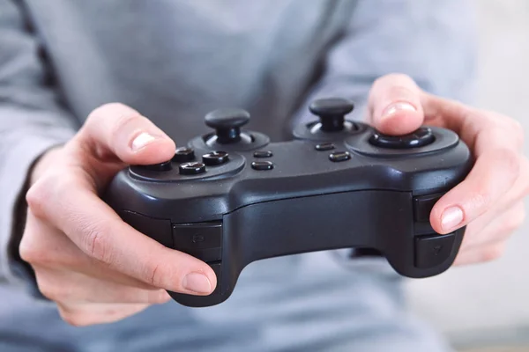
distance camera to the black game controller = 416 mm.
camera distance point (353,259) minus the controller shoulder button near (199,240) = 106 mm.
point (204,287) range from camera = 397 mm.
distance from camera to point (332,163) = 429 mm.
